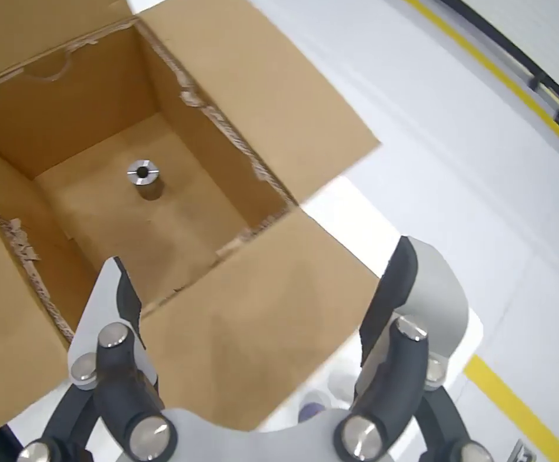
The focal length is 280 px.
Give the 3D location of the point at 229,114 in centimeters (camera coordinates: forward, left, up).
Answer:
(31.2, 5.6, 12.6)

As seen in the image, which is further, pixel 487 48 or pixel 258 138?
pixel 487 48

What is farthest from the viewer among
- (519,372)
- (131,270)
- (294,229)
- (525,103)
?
(525,103)

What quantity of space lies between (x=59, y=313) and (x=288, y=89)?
32.2 cm

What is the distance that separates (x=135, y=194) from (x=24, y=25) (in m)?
0.234

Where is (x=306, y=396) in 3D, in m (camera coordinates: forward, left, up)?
(0.383, -0.036, -0.226)

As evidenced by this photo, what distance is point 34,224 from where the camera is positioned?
0.308m

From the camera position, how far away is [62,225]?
394 mm

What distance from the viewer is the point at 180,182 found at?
17.51 inches

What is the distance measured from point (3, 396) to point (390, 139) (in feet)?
4.917

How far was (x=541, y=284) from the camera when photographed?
4.278 ft

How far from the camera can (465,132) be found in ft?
4.888

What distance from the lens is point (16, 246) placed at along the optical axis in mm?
245

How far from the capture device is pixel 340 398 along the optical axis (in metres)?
0.391

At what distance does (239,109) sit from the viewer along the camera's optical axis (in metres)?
0.315

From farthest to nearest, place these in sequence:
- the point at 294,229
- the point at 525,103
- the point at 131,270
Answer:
the point at 525,103 > the point at 131,270 > the point at 294,229

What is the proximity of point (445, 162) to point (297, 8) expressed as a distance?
1.153 metres

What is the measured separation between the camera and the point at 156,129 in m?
0.466

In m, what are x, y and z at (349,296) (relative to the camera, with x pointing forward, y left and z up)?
(0.252, -0.062, -0.060)

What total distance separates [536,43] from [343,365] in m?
2.232

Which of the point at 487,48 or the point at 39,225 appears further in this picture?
the point at 487,48

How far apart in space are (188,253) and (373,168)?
1.085m
